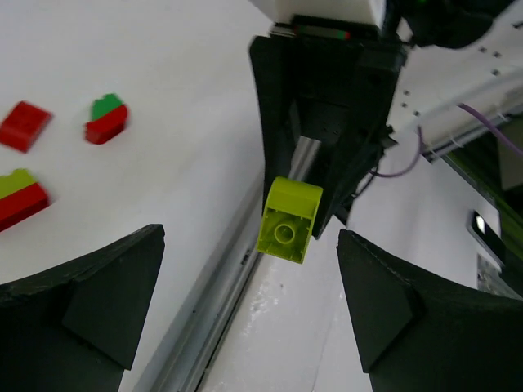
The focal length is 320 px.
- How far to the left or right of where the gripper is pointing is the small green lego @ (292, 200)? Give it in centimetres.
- 2.5 cm right
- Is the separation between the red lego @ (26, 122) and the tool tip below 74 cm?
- yep
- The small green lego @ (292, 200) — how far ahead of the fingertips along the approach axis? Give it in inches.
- 1.8 in
